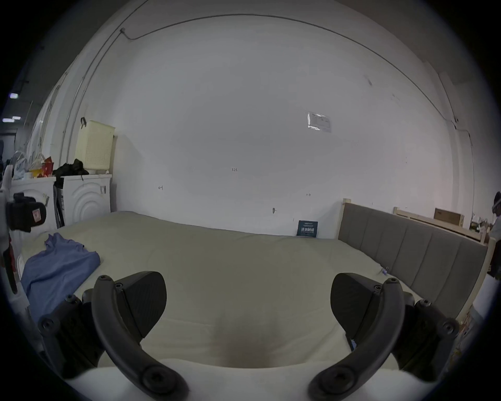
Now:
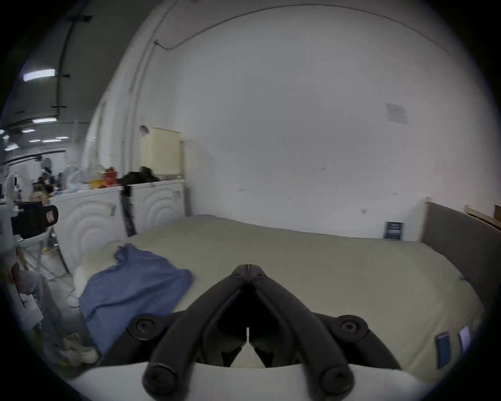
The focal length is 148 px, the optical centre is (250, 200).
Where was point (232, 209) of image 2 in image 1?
[151, 206]
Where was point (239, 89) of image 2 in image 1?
[173, 90]
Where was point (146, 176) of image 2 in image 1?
[78, 169]
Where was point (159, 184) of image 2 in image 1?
[88, 178]
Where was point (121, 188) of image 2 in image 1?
[55, 179]
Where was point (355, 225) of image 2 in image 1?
[265, 223]
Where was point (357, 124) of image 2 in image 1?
[274, 129]
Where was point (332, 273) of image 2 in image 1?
[224, 263]
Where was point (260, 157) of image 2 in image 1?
[178, 156]
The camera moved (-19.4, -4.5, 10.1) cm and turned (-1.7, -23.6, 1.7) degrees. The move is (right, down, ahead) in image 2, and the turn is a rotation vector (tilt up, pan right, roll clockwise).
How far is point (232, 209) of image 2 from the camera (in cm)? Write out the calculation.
Same point in image 1: (151, 206)
Lens distortion: too large to triangulate
Depth ≈ 131.0 cm
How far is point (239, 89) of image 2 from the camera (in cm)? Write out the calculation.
Same point in image 1: (173, 90)
Lens distortion: too large to triangulate
Depth ≈ 109.7 cm
